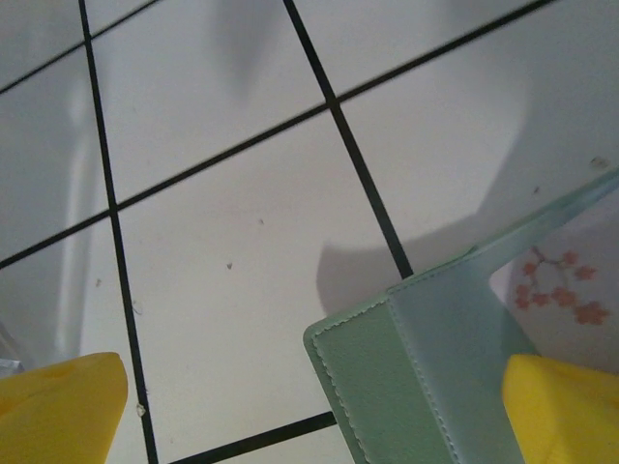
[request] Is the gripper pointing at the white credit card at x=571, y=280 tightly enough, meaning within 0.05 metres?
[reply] Nope
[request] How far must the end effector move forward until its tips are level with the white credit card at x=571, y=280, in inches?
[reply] 0.7 inches
